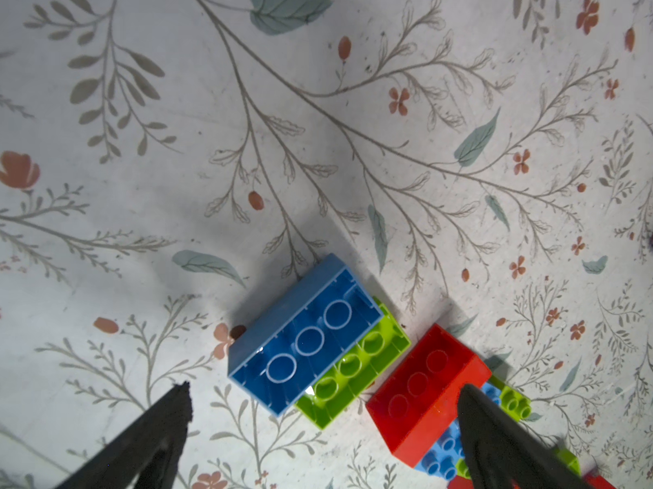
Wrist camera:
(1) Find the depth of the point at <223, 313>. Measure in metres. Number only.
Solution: 0.126
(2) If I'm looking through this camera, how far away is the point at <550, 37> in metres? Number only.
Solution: 0.148
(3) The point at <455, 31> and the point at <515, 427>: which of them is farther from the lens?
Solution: point at <455, 31>
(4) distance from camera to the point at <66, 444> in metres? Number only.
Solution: 0.116
